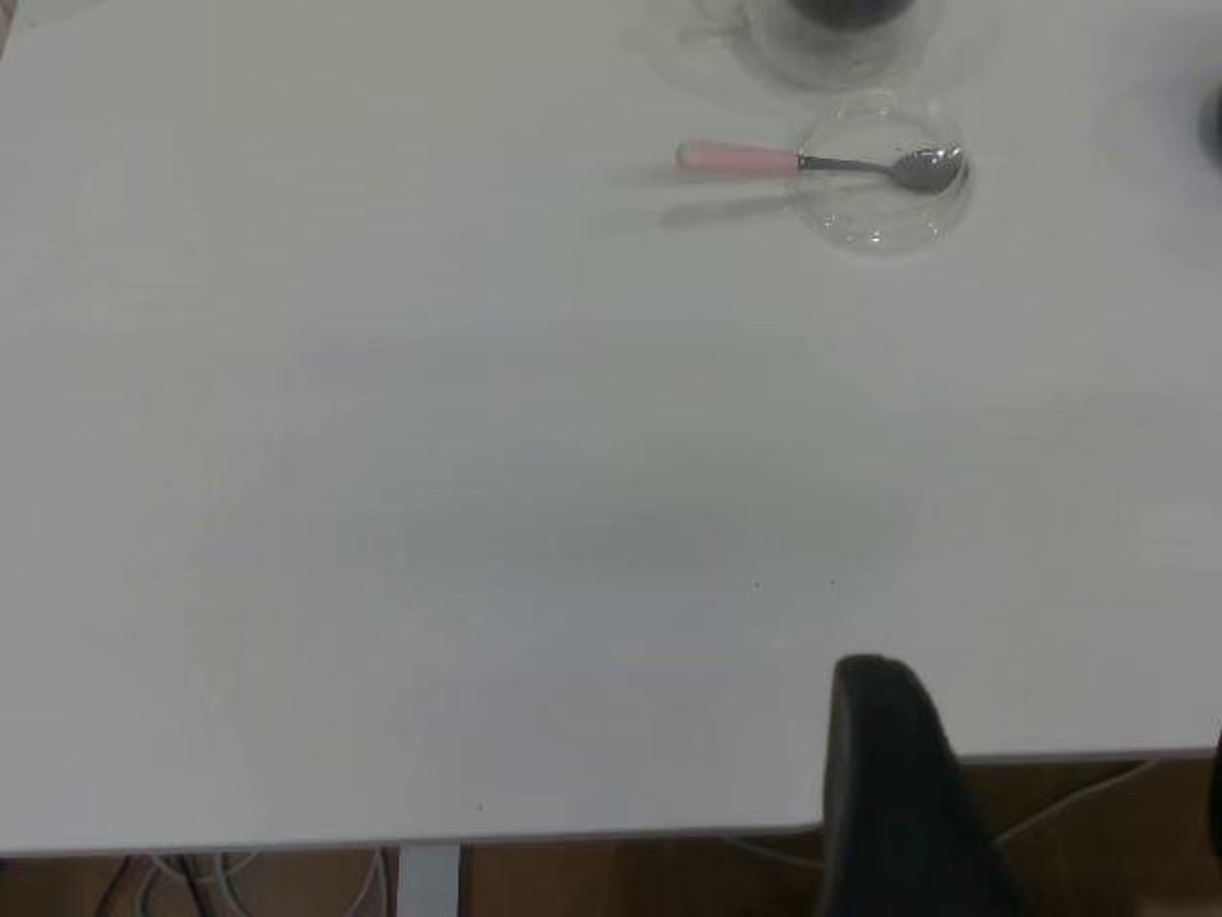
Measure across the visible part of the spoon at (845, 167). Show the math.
Physical size ≈ 14.3 cm
Edge pixels: (678, 164), (959, 170)
Size in the image = √((959 − 678)² + (170 − 164)²) = 281 px
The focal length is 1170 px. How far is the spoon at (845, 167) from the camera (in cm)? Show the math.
Depth = focal length × physical size / size in the image = 1170 × 14.3 / 281 = 59.5 cm
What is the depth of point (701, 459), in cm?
51.4
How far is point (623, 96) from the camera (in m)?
0.61
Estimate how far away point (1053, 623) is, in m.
0.48
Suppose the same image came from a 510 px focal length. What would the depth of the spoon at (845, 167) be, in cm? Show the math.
Depth = focal length × physical size / size in the image = 510 × 14.3 / 281 = 26.0 cm
